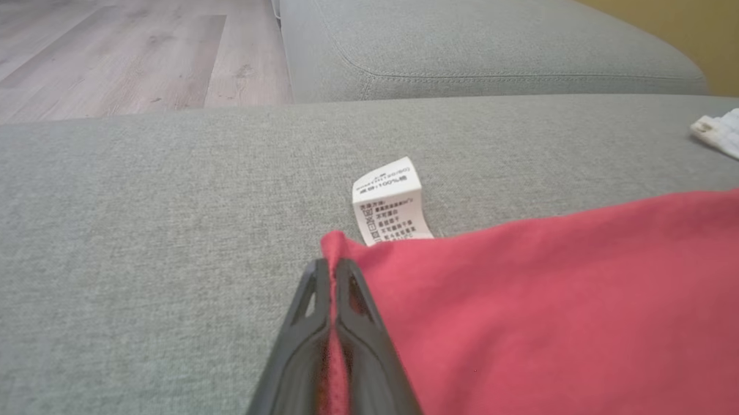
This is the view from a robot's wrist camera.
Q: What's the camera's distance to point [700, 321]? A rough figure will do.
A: 116 millimeters.
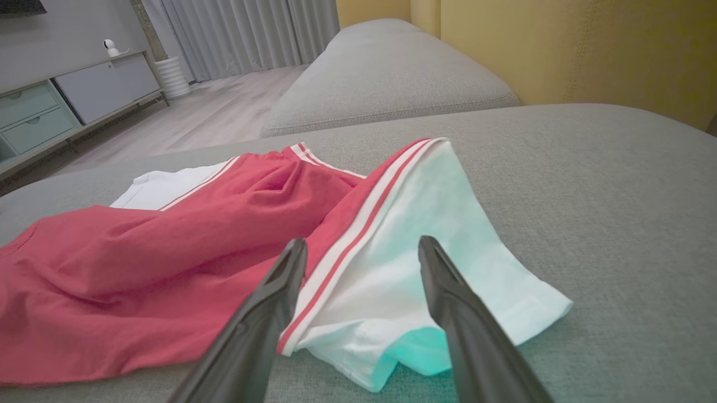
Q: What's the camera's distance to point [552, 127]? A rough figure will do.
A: 292 millimeters.
